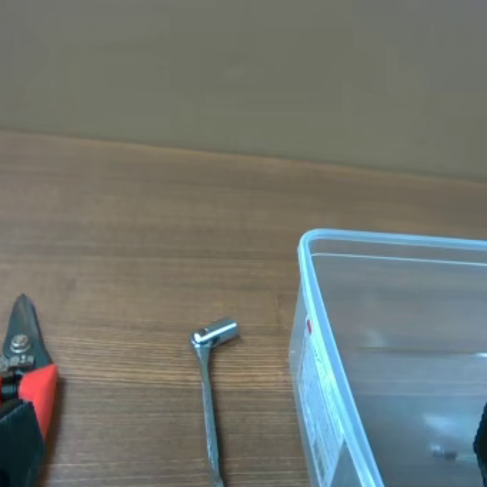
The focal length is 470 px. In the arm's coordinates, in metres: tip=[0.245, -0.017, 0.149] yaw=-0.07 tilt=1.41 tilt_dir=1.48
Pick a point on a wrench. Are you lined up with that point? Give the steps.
Wrench: at (222, 330)
Spot straight below the gripper: below the picture
Error right in the picture: about -0.005 m
Error up in the picture: about 0.180 m
Picture right, in the arm's axes = (cos(yaw), sin(yaw)) = (cos(-0.07), sin(-0.07)) = (0.998, -0.070)
Picture up, in the arm's axes = (-sin(yaw), cos(yaw)) = (0.070, 0.998)
Move = error right * picture right + error up * picture up = -0.005 * (0.998, -0.070) + 0.180 * (0.070, 0.998) = (0.008, 0.180) m
Goal = tip + move = (0.245, -0.017) + (0.008, 0.180) = (0.253, 0.163) m
Length of the move = sqrt(0.008^2 + 0.180^2) = 0.180 m
Lined up (within 0.02 m)? 0.180 >= 0.02, so no
